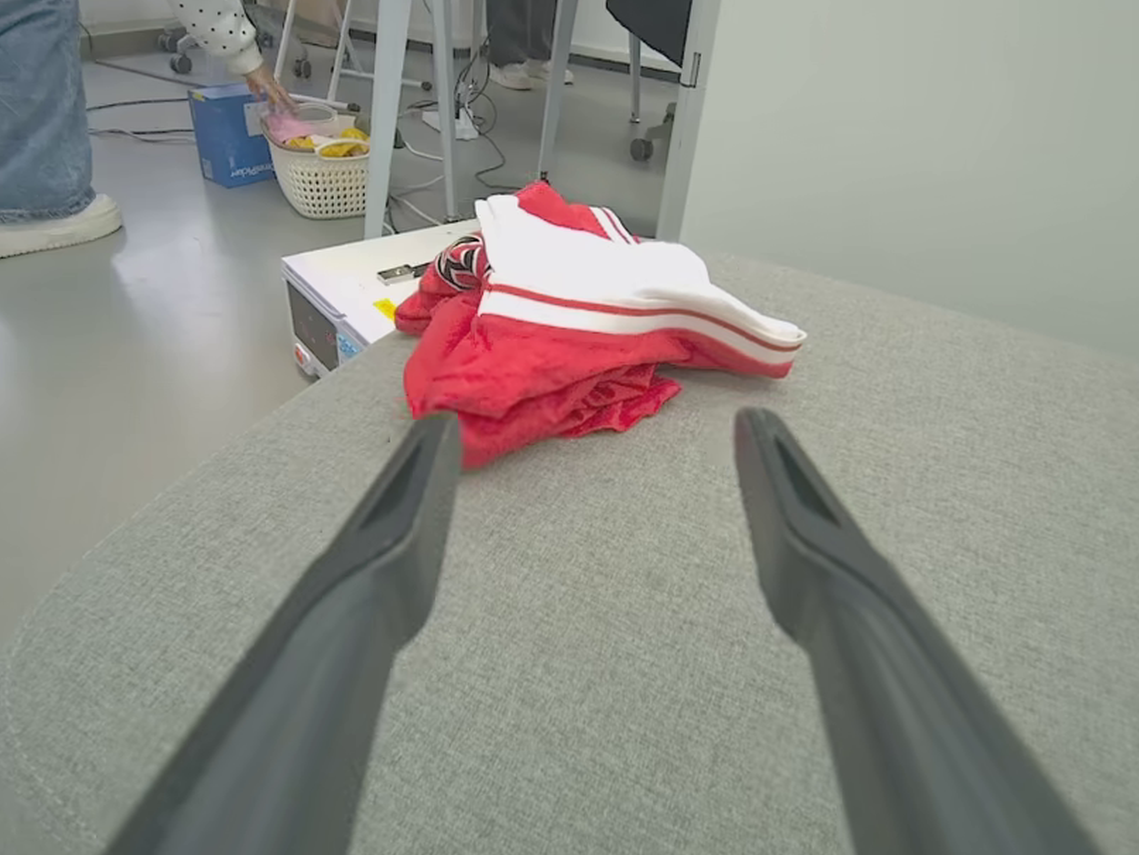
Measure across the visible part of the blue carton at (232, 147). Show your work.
Physical size ≈ 19.0 cm
Edges: (222, 86), (239, 185)
Size in pixels = sqrt((239 - 222)^2 + (185 - 86)^2) = 100 px
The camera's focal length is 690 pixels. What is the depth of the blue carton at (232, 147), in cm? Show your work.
Distance = focal length * physical size / size in pixels = 690 * 19.0 / 100 = 131.1 cm
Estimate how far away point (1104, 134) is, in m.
0.536
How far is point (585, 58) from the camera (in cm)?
272.2
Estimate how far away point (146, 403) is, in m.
0.923
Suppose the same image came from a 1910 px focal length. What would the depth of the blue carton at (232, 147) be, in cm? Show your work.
Distance = focal length * physical size / size in pixels = 1910 * 19.0 / 100 = 362.9 cm
